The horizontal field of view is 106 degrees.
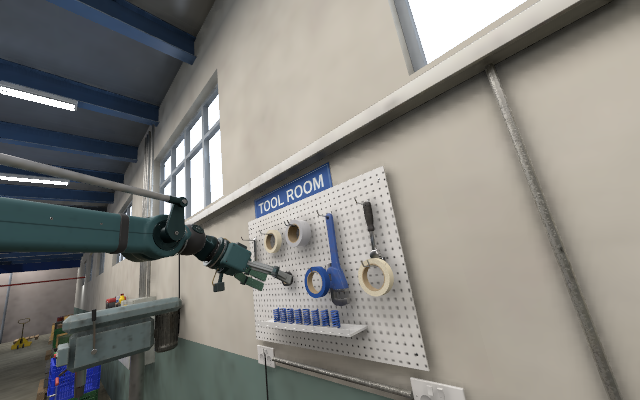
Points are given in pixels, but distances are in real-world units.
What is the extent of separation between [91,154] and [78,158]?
2.848 ft

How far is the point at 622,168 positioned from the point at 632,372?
386 millimetres

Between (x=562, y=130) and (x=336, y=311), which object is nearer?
(x=562, y=130)

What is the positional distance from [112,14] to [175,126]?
1.009 meters

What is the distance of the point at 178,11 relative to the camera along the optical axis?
7.226 feet

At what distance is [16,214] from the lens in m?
0.352

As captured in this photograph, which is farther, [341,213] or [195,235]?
[341,213]

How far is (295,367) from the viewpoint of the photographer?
1083 millimetres

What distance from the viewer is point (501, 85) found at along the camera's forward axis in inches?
24.59

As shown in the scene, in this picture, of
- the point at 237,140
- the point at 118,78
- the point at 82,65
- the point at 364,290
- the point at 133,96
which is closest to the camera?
the point at 364,290

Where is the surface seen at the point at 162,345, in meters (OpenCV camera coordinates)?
(-1.244, 1.149, 1.928)

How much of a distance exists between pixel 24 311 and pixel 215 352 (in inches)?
822.07

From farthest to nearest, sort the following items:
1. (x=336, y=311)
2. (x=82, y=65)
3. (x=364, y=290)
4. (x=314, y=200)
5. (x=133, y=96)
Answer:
(x=133, y=96) > (x=82, y=65) > (x=314, y=200) > (x=336, y=311) > (x=364, y=290)

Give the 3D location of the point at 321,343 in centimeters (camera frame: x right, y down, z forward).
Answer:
(0.6, 56.3, 95.8)

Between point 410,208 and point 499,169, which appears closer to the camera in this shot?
point 499,169

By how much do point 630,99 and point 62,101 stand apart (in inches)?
161.43

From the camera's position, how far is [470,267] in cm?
65.0

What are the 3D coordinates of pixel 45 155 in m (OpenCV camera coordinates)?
(-4.548, -0.737, 4.045)

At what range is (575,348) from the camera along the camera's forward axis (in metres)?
0.508

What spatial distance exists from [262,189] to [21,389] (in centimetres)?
835.3

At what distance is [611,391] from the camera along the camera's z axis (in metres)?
0.458

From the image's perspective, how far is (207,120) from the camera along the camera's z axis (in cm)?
236.1

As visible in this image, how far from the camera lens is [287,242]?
41.71 inches
